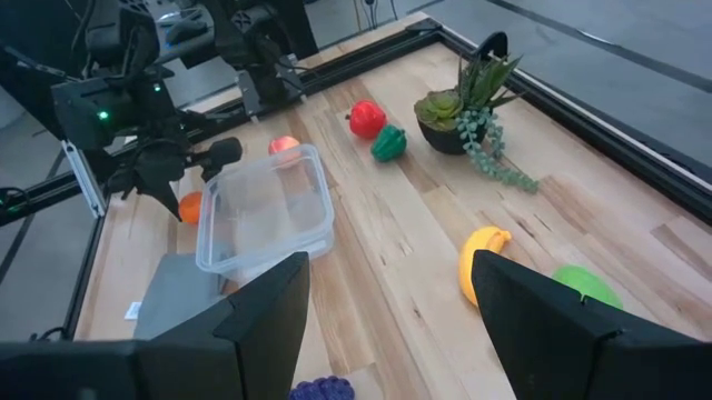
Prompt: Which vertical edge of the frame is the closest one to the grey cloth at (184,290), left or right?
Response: left

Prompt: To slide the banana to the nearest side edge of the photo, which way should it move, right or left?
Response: right

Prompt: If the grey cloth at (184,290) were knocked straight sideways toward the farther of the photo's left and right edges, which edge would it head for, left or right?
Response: right

